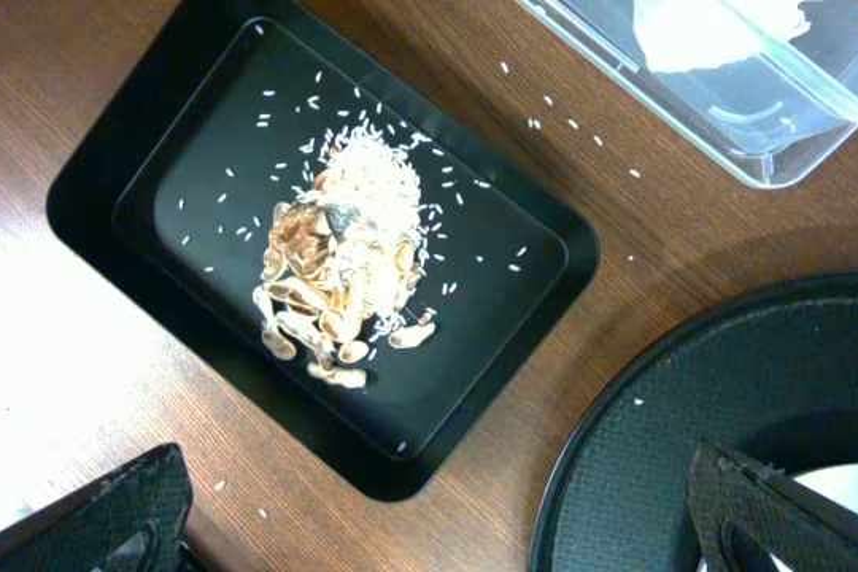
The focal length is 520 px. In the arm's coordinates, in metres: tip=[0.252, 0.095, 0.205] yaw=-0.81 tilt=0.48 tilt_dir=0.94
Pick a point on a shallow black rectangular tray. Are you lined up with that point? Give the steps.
Shallow black rectangular tray: pixel (175, 148)
Going straight down, the gripper lands at: (473, 350)
Offset right in the image: about -0.190 m
Offset up in the image: about 0.124 m
Image right, in the arm's axes = (cos(yaw), sin(yaw)) = (cos(-0.81), sin(-0.81)) = (0.689, -0.724)
Image up, in the arm's axes = (-sin(yaw), cos(yaw)) = (0.724, 0.689)
Move = offset right * image right + offset up * image up = -0.190 * (0.689, -0.724) + 0.124 * (0.724, 0.689) = (-0.041, 0.223) m
Target = tip + move = (0.252, 0.095) + (-0.041, 0.223) = (0.211, 0.318) m
Distance to move = sqrt((-0.041)^2 + 0.223^2) = 0.227 m
Lined up (within 0.02 m)? 0.227 >= 0.02, so no
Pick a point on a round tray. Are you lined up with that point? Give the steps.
Round tray: pixel (800, 375)
Going straight down, the gripper lands at: (473, 350)
Offset right in the image: about 0.186 m
Offset up in the image: about -0.011 m
Image right, in the arm's axes = (cos(yaw), sin(yaw)) = (cos(-0.81), sin(-0.81)) = (0.689, -0.724)
Image up, in the arm's axes = (-sin(yaw), cos(yaw)) = (0.724, 0.689)
Move = offset right * image right + offset up * image up = 0.186 * (0.689, -0.724) + (-0.011) * (0.724, 0.689) = (0.120, -0.142) m
Target = tip + move = (0.252, 0.095) + (0.120, -0.142) = (0.372, -0.047) m
Distance to move = sqrt(0.120^2 + (-0.142)^2) = 0.186 m
Lined up (within 0.02 m)? 0.186 >= 0.02, so no
